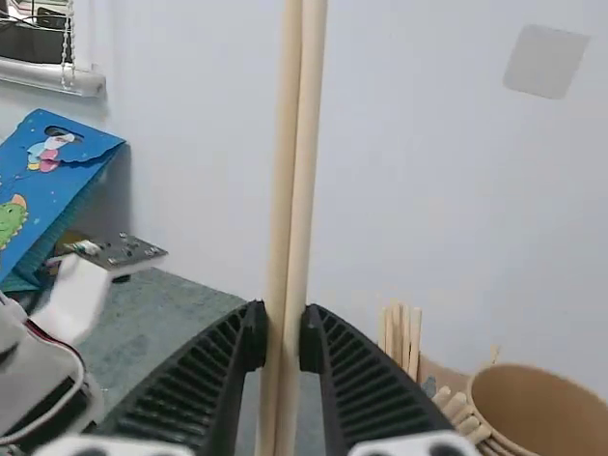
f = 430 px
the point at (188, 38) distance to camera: 0.550 metres
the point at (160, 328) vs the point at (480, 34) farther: the point at (160, 328)
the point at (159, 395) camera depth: 0.083 metres
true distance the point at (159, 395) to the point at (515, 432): 0.247 metres
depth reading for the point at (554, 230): 0.437 metres
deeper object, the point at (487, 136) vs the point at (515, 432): the point at (487, 136)
